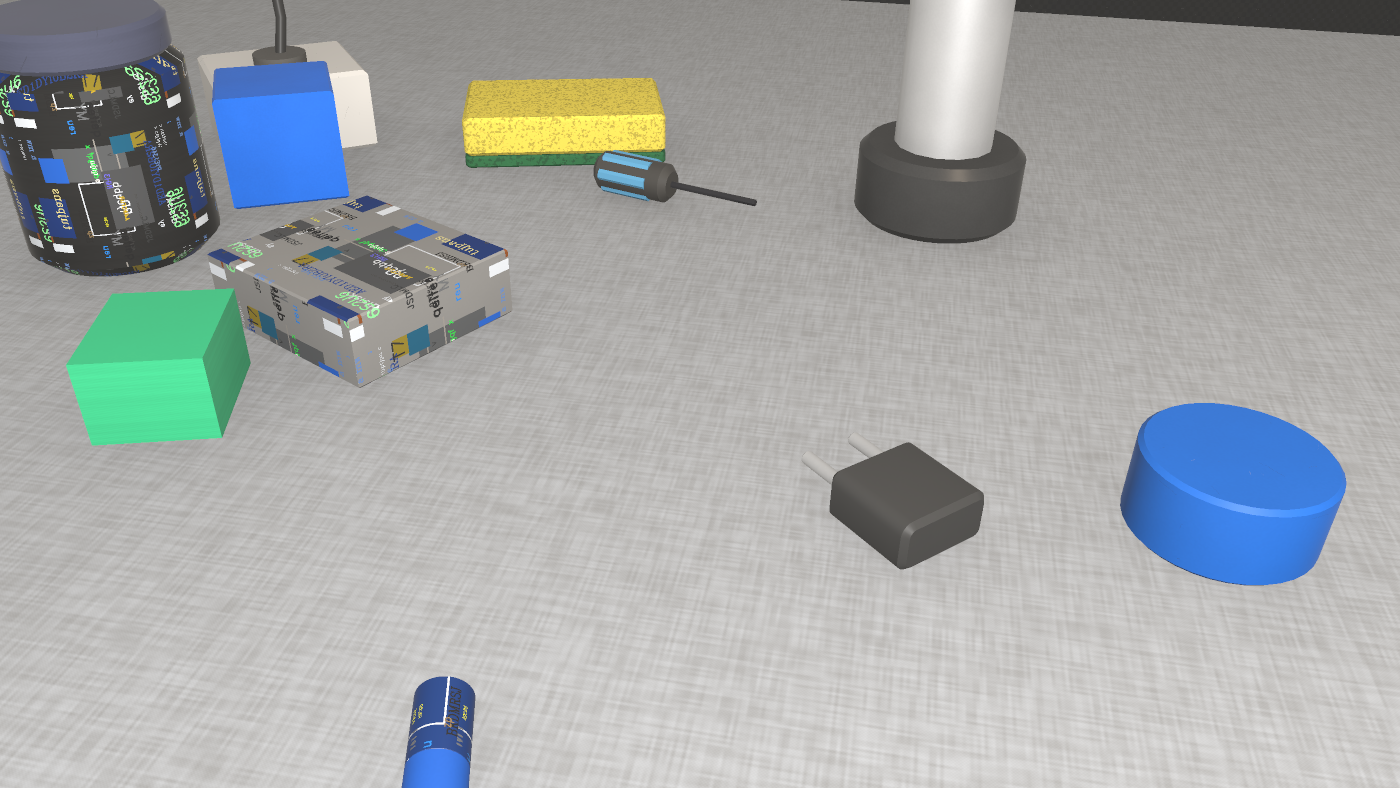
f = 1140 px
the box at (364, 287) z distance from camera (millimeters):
403
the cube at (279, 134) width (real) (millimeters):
52
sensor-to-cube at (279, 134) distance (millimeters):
515
